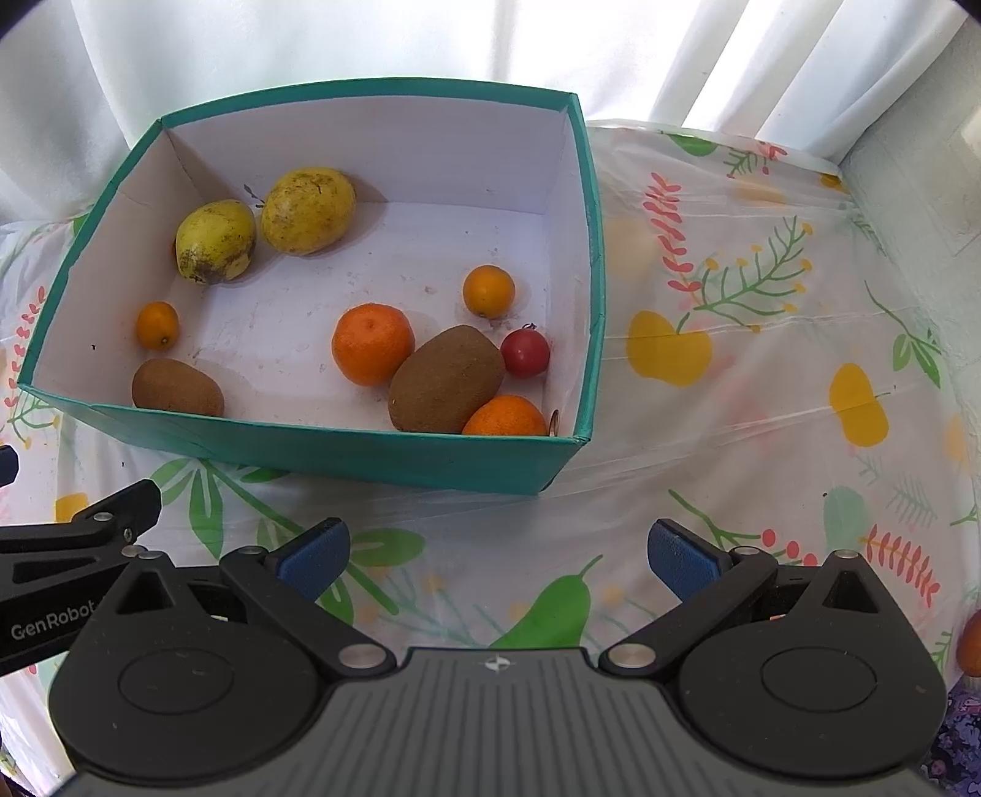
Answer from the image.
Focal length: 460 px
### I'd like to know the width of the red cherry-like fruit. Use centimeters.
2.7 cm

### Taking depth into account, what's the distance between the red cherry-like fruit at x=525, y=353 and the brown kiwi at x=178, y=387?
1: 30.1 cm 2: 9.3 cm 3: 13.8 cm 4: 20.4 cm
4

### Give the 3D distance separating the half-hidden orange at x=506, y=417 and the round orange at x=373, y=344.
1: 16.8 cm 2: 8.1 cm
2

